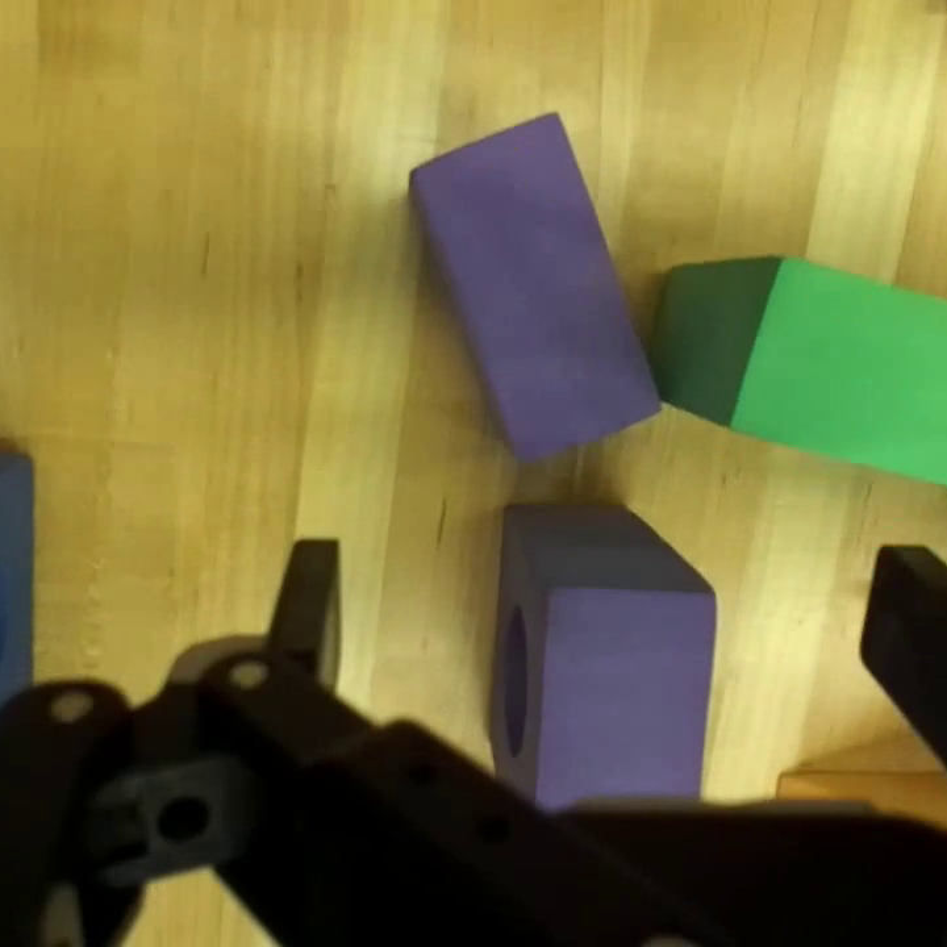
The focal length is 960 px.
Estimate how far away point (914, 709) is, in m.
0.146
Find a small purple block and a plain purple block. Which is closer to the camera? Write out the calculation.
Small purple block: pixel (608, 603), depth ≈ 20.7 cm
Plain purple block: pixel (503, 201), depth ≈ 23.0 cm
Comparison: 20.7 < 23.0
Closer to the camera: small purple block
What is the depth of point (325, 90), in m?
0.259
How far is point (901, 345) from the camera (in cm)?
19.9
